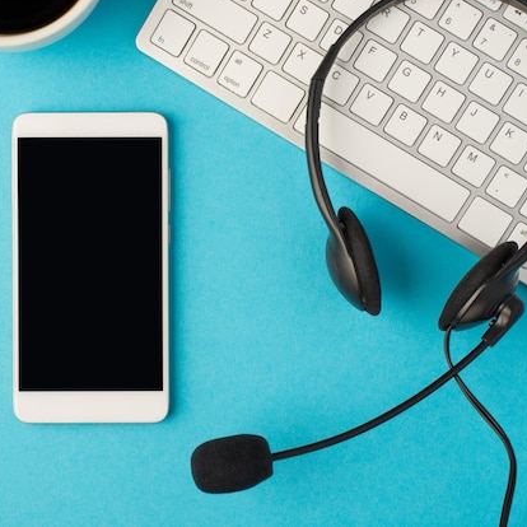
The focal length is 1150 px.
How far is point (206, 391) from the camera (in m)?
0.562
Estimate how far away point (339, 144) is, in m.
0.546
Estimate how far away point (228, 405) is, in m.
0.563
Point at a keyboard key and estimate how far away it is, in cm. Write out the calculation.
Position in the image: (392, 164)
Edges: (322, 121), (460, 208)
Apparent size = √((460 − 322)² + (208 − 121)²) = 163 px
Physical size ≈ 7.7 cm
Depth = focal length × physical size ÷ apparent size = 1150 × 7.7 ÷ 163 = 54.3 cm
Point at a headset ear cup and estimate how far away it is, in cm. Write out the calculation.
Position in the image: (362, 260)
Edges: (346, 208), (377, 313)
Apparent size = √((377 − 346)² + (313 − 208)²) = 109 px
Physical size ≈ 4.9 cm
Depth = focal length × physical size ÷ apparent size = 1150 × 4.9 ÷ 109 = 51.7 cm
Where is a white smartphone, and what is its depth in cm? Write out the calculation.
Position in the image: (91, 267)
Edges: (91, 115), (91, 420)
Apparent size = 420 − 115 = 305 px
Physical size ≈ 14.8 cm
Depth = focal length × physical size ÷ apparent size = 1150 × 14.8 ÷ 305 = 55.8 cm
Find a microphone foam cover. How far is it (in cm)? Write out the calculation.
Position in the image: (232, 463)
Edges: (192, 472), (271, 456)
Apparent size = √((271 − 192)² + (472 − 456)²) = 81 px
Physical size ≈ 3.7 cm
Depth = focal length × physical size ÷ apparent size = 1150 × 3.7 ÷ 81 = 52.5 cm
